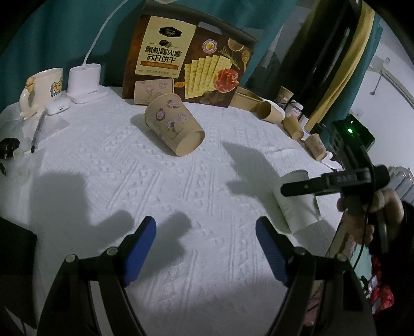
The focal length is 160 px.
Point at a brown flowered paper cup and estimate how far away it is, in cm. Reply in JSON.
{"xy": [173, 129], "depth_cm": 21.5}
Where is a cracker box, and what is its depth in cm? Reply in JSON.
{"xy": [189, 60], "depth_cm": 31.6}
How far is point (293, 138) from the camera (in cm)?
53.2
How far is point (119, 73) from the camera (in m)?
0.36
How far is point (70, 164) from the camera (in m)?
0.16
